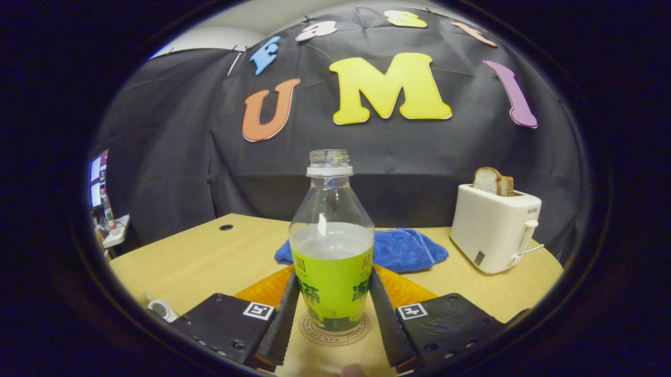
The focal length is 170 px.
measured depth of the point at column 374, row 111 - 0.414 m
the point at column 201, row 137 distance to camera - 0.686 m
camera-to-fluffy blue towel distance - 0.328 m
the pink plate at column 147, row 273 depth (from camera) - Not in this picture
